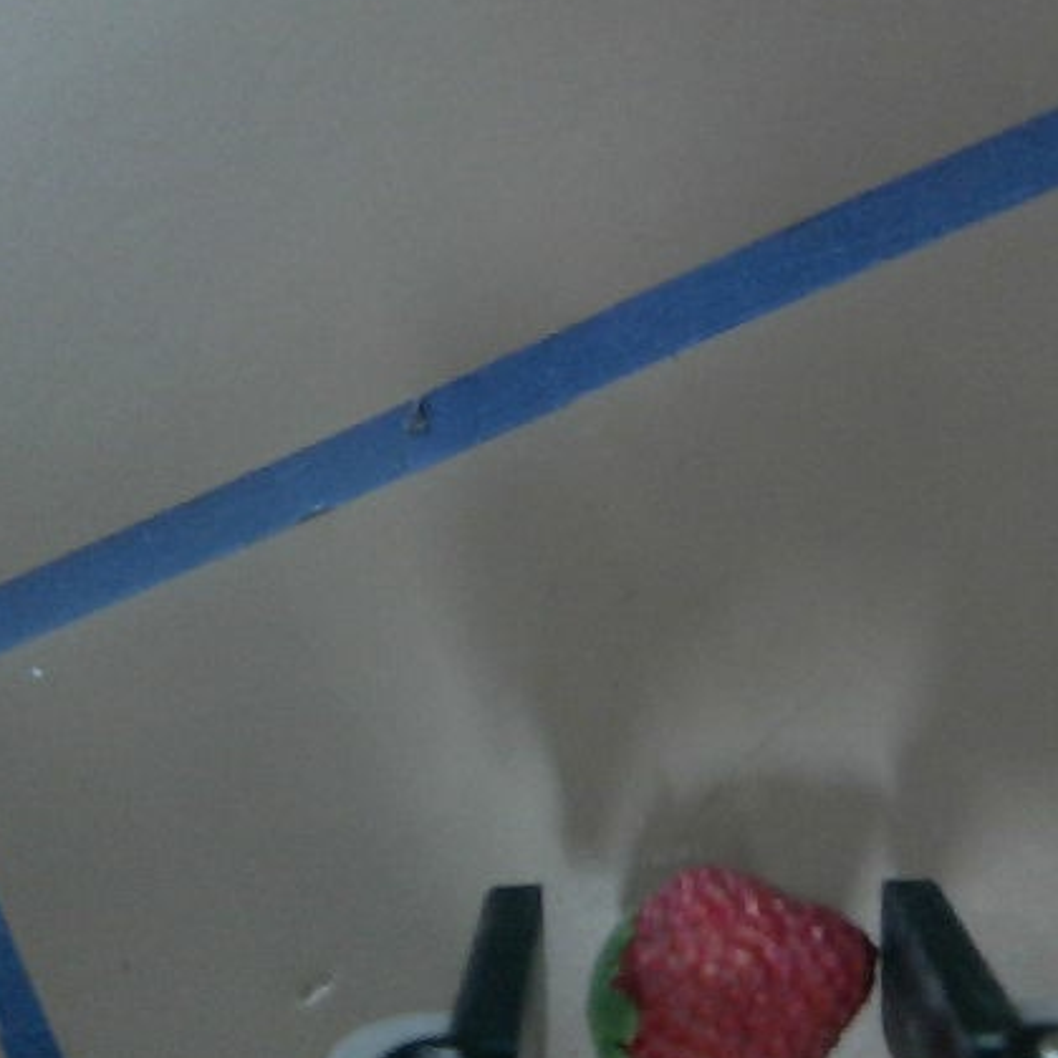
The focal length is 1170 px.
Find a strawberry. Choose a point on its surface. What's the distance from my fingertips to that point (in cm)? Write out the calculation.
Where the fingertips would meet: at (711, 951), depth ≈ 16.0 cm
Strawberry: at (733, 980), depth ≈ 14.9 cm
Ahead = object depth - fingertip depth = 14.9 - 16.0 = -1.1 cm
Right of the fingertips ≈ 0.2 cm
Down from the fingertips ≈ 0.0 cm
Distance = sqrt(ahead^2 + right^2 + down^2) = sqrt((-1.1)^2 + 0.2^2 + 0.0^2) = 1.1 cm
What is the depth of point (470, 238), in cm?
16.8
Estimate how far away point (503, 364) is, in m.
0.17
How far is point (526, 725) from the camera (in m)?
0.17
